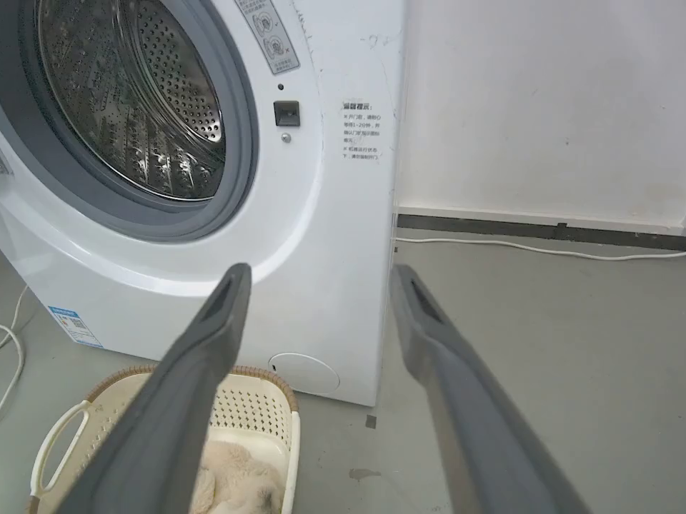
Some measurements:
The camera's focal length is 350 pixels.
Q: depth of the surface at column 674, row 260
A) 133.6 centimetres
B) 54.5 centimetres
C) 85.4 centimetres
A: C
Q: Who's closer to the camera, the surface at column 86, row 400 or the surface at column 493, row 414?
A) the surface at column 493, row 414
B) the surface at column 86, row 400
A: A
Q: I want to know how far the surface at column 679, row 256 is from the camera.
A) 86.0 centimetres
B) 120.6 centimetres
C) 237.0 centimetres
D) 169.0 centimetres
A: A
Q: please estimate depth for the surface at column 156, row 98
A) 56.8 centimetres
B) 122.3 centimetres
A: A
